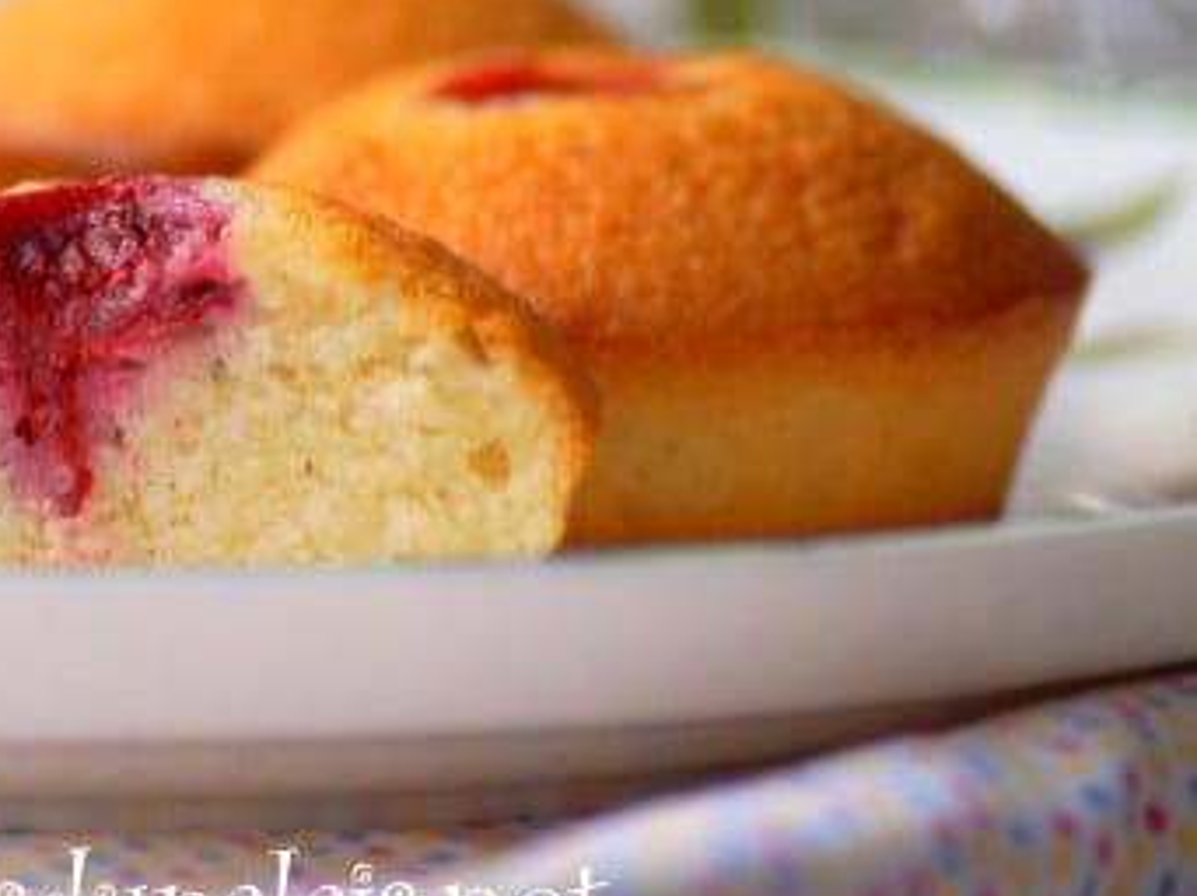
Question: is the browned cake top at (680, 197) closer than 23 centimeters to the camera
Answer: No

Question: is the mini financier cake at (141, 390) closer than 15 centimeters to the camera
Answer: No

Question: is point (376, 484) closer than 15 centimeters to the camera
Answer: No

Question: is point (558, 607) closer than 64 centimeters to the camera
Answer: Yes

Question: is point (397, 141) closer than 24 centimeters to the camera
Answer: No

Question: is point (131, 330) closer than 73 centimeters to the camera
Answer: Yes

